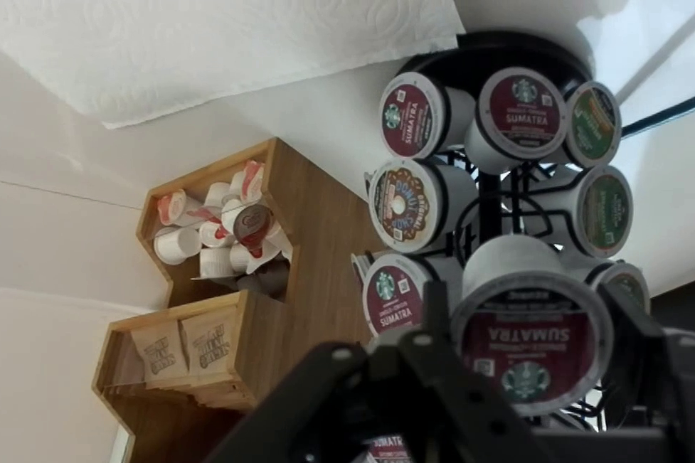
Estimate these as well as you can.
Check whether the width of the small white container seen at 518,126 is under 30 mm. No
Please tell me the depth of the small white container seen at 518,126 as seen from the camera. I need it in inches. The camera is 10.4 in from the small white container seen at 518,126.
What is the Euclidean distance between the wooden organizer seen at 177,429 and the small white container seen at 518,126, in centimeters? Around 38.3 cm, point to point.
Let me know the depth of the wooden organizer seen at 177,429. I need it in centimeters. Depth: 44.8 cm.
